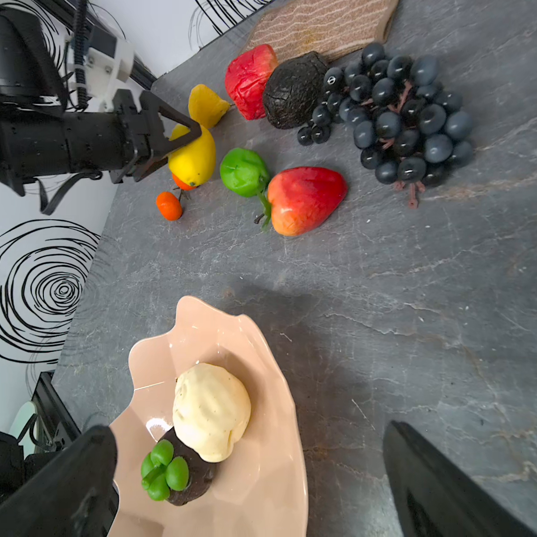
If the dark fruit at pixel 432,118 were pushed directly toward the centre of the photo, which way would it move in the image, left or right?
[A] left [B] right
[A]
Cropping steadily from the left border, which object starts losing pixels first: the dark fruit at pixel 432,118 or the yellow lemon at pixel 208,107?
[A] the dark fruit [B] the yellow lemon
[B]
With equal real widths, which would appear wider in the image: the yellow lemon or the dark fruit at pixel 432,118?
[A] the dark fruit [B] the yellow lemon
[A]
